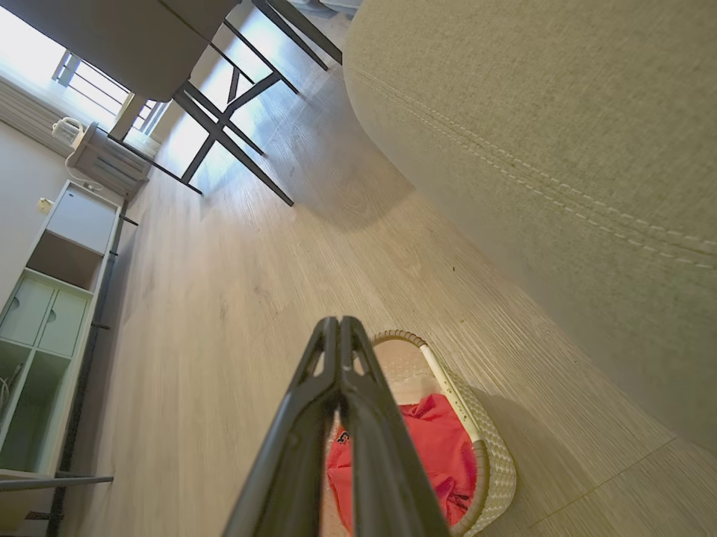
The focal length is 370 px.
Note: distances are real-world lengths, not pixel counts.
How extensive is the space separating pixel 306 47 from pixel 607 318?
143.4cm

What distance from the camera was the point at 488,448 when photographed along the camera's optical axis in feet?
1.063

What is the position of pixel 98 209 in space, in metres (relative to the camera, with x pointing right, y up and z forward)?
(-1.751, 0.402, 2.353)

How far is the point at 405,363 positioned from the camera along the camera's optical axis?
0.465 metres

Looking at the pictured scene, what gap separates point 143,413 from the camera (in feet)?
4.039

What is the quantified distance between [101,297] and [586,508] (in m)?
2.729

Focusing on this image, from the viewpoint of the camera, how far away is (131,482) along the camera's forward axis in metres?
1.088

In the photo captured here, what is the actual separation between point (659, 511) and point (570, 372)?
0.145 meters

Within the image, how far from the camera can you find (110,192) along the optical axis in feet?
9.609

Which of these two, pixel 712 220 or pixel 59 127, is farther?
pixel 59 127

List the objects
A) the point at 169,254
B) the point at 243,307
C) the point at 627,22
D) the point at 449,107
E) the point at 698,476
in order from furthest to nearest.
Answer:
the point at 169,254
the point at 243,307
the point at 698,476
the point at 449,107
the point at 627,22

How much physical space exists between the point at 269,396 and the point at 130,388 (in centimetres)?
96.6

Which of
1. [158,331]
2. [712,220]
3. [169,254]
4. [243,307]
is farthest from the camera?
[169,254]

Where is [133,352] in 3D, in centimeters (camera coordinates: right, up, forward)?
(-99.8, -37.3, 156.4)

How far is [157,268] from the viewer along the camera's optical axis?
71.88 inches

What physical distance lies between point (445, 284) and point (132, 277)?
82.98 inches

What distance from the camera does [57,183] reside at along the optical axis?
106.85 inches

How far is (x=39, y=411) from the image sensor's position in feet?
5.003

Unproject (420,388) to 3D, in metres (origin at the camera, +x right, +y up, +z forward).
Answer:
(0.081, -0.157, 0.485)

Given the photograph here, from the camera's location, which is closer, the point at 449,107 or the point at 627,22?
the point at 627,22

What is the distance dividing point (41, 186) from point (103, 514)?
257.0cm

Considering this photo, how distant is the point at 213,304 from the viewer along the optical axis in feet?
3.893

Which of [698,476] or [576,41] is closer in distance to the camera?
[576,41]
